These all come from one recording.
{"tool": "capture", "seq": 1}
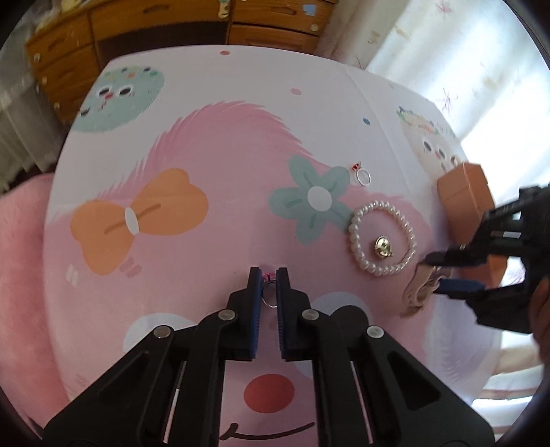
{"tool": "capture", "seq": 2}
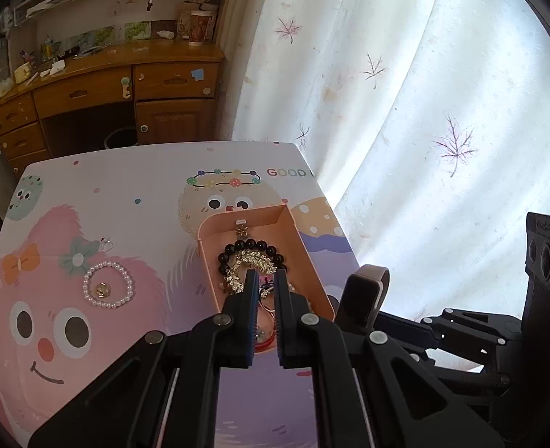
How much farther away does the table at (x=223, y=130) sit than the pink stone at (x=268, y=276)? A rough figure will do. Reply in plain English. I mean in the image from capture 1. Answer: The depth of the table at (x=223, y=130) exceeds that of the pink stone at (x=268, y=276) by 0.03 metres.
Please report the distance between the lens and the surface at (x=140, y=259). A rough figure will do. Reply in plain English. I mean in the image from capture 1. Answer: The surface at (x=140, y=259) lies at roughly 0.12 metres from the camera.
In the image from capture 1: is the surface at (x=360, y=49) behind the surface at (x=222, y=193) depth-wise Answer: Yes
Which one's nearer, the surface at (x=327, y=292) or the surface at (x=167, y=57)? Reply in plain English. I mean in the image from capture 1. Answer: Comparing how far the surface at (x=327, y=292) and the surface at (x=167, y=57) are from the camera, the nearer is the surface at (x=327, y=292).
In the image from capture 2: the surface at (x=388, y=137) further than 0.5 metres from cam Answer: No
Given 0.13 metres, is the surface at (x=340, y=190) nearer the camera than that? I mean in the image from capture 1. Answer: No
